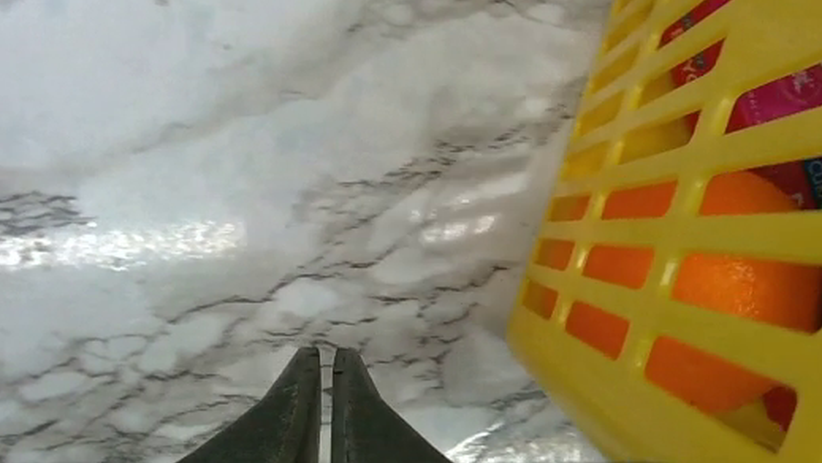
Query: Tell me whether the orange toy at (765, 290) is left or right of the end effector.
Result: right
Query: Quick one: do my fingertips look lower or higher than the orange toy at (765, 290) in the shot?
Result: lower
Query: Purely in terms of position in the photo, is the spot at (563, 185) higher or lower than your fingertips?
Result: higher
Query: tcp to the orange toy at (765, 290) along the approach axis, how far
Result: approx. 0.3 in
